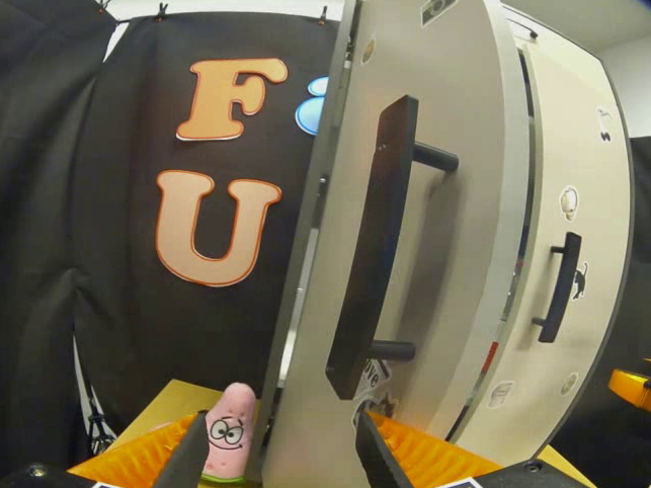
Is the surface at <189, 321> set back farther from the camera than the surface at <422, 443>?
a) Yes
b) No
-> a
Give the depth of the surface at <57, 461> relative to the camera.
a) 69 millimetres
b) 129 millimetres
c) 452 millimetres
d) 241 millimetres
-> c
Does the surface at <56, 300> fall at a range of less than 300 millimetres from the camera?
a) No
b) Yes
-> a
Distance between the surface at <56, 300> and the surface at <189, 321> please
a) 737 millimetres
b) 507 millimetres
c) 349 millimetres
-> c
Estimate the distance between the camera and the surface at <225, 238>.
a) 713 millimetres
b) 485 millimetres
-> a
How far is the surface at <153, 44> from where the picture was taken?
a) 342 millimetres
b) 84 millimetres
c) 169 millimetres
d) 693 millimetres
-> d
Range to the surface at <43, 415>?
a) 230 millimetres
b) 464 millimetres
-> b
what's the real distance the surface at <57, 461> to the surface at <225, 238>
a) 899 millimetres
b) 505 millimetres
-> a
